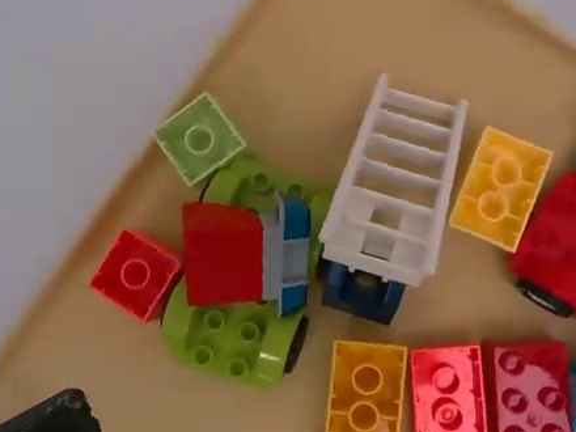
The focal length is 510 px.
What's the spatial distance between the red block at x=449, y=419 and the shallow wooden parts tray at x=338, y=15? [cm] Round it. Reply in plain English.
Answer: Measured point to point, the red block at x=449, y=419 and the shallow wooden parts tray at x=338, y=15 are 20 centimeters apart.
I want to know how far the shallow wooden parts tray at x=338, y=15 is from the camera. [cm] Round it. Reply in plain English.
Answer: In camera coordinates, the shallow wooden parts tray at x=338, y=15 has a depth of 26 centimeters.
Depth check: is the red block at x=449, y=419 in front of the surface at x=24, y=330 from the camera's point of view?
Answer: yep
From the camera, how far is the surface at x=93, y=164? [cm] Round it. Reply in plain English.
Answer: The surface at x=93, y=164 appears at a camera distance of 27 centimeters.
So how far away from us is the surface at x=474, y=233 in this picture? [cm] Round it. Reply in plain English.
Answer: The range from the camera to the surface at x=474, y=233 is 22 centimeters.
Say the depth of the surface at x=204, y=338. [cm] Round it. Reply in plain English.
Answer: The photo places the surface at x=204, y=338 at a depth of 23 centimeters.
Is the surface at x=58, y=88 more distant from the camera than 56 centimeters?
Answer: nope
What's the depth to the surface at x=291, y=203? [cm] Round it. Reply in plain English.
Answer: In this image, the depth of the surface at x=291, y=203 is roughly 21 centimeters.
